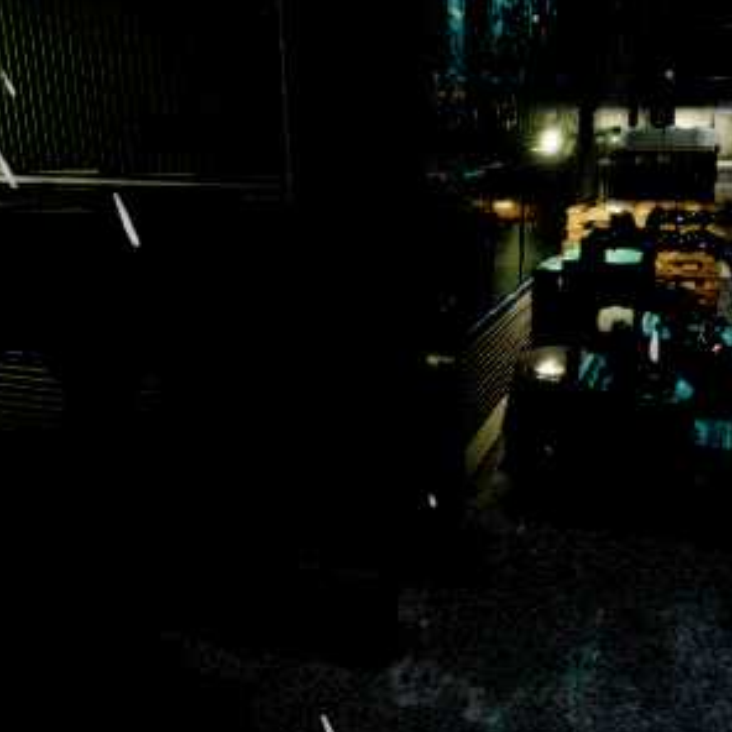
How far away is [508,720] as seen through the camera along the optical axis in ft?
13.5

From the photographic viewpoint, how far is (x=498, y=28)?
7260mm

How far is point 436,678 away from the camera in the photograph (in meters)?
4.49

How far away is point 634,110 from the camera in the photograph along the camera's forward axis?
18841mm

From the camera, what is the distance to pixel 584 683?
14.2 ft

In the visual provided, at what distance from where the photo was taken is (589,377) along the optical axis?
19.7 ft
